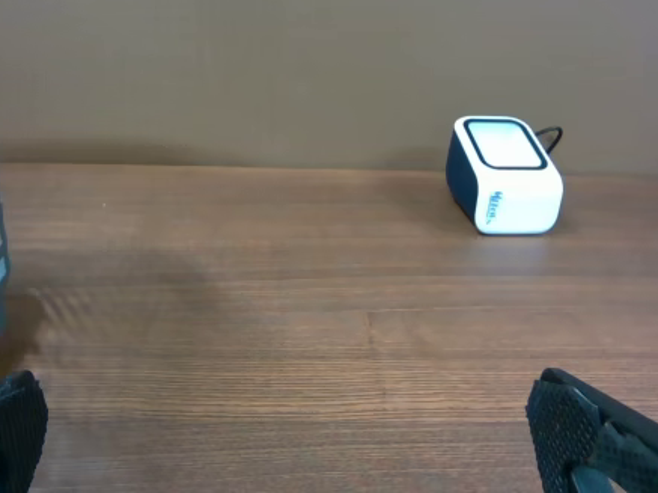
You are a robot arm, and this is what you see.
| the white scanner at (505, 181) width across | 11.4 cm |
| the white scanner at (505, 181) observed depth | 47.5 cm |
